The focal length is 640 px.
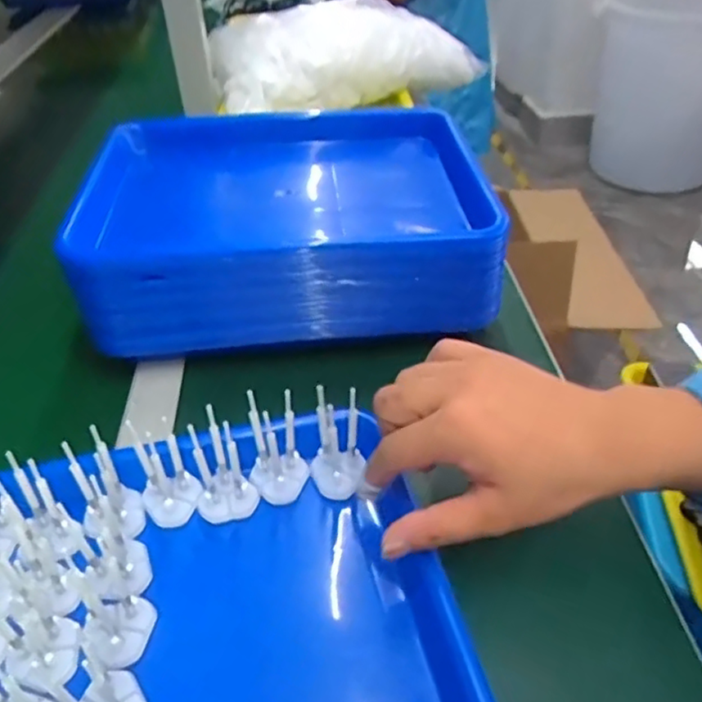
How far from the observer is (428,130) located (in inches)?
24.68

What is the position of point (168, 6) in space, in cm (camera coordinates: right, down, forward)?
(-20.3, -38.4, 71.2)

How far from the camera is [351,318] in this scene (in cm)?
50.4

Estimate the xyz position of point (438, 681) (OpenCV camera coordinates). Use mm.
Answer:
(44, 166, 324)

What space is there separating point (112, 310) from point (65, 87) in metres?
1.469

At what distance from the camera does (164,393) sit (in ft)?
1.615

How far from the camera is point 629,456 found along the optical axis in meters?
0.330

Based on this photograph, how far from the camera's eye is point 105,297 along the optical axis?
18.18 inches

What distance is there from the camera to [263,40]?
79.8cm

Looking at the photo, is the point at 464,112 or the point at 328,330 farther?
the point at 464,112

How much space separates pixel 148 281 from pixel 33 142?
155.2 cm

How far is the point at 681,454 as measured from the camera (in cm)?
32.9

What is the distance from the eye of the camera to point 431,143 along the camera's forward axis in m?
0.626

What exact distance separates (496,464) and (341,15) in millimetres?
740

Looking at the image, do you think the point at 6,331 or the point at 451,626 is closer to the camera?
the point at 451,626

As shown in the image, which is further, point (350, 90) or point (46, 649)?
point (350, 90)

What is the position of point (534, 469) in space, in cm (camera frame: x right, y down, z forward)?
(9.4, 6.1, 33.3)

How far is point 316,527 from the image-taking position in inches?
16.09

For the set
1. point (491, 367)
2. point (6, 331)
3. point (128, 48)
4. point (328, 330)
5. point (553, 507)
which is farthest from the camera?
point (128, 48)

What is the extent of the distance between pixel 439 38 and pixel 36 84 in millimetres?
1289

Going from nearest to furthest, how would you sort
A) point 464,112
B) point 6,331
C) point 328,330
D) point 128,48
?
1. point 328,330
2. point 6,331
3. point 128,48
4. point 464,112

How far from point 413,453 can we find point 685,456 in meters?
0.137

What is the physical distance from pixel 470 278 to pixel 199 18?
1.558 ft
